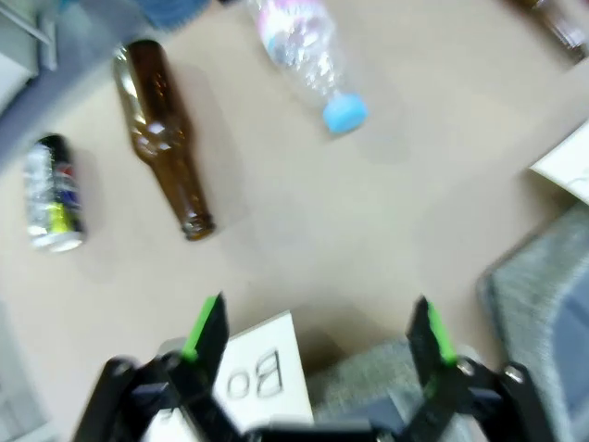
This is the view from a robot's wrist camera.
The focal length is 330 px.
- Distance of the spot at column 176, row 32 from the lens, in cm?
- 29.8cm
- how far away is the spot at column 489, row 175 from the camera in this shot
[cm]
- 23.2cm
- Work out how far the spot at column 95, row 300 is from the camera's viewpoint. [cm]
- 28.3cm
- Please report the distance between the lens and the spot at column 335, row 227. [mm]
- 250mm
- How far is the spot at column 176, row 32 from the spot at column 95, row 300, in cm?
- 28.4cm
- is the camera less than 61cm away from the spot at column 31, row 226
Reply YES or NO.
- YES
